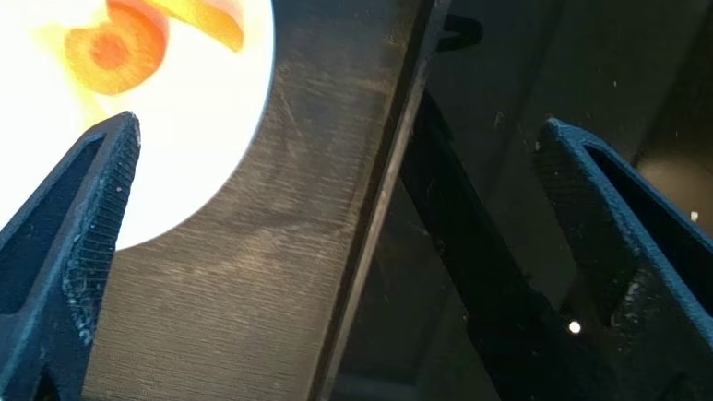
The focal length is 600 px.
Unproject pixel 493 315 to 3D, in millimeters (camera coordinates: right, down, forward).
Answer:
(50, 43, 231)

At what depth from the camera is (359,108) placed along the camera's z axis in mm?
183

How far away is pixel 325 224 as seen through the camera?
202mm

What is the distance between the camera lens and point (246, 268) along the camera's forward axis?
20.8 cm

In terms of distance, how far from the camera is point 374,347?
230 mm

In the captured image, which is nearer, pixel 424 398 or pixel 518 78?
pixel 518 78

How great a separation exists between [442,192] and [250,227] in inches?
2.59

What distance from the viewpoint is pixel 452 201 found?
0.676 feet

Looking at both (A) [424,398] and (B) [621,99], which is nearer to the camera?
(B) [621,99]

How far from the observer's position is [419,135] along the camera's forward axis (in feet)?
0.634

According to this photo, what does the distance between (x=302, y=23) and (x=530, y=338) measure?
0.148 m

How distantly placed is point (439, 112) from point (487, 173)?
28 millimetres

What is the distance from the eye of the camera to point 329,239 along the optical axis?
0.673ft

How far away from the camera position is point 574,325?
235 mm

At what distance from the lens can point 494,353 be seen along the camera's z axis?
9.40 inches

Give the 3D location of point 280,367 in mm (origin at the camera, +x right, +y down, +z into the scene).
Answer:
(-30, 64, 231)

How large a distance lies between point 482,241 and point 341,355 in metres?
0.068

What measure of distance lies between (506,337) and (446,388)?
0.032 m

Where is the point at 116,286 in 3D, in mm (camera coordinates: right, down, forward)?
(-88, 31, 211)

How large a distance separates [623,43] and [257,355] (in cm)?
16.5
